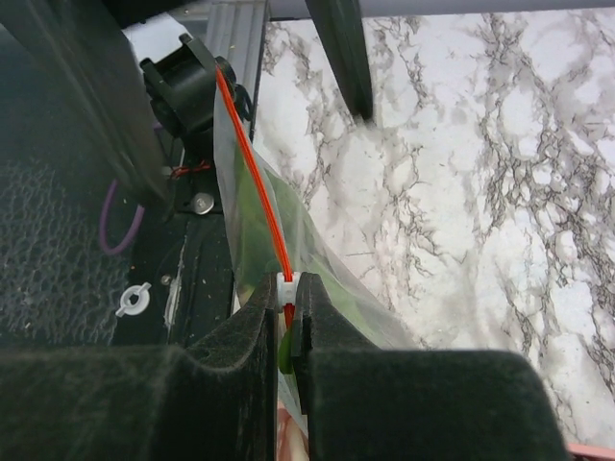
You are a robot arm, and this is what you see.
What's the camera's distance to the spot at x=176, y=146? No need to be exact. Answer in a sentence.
The depth of the spot at x=176, y=146 is 50 centimetres.
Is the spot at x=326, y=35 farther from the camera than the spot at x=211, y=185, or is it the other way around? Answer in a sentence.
Comparing the spot at x=211, y=185 and the spot at x=326, y=35, the more distant object is the spot at x=211, y=185.
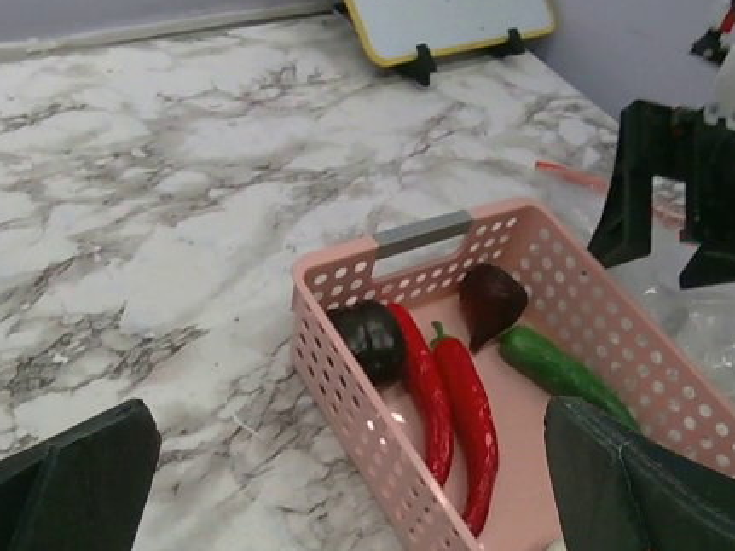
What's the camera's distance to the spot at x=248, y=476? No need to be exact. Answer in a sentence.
The depth of the spot at x=248, y=476 is 38 centimetres.
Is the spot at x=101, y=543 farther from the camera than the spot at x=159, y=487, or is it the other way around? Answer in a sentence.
Comparing the spot at x=159, y=487 and the spot at x=101, y=543, the more distant object is the spot at x=159, y=487.
